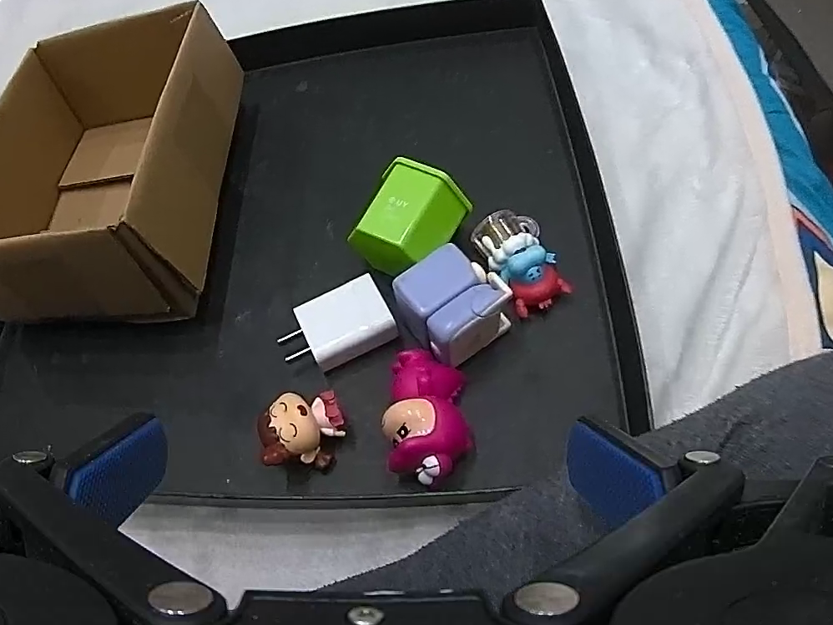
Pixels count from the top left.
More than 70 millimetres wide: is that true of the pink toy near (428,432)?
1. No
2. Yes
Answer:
1. No
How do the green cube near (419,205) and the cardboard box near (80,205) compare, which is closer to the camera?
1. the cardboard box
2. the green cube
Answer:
2. the green cube
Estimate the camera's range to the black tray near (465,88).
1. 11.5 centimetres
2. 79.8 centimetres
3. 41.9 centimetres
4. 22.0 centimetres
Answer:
3. 41.9 centimetres
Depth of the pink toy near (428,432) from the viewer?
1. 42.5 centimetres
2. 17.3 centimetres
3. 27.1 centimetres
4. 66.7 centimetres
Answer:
3. 27.1 centimetres
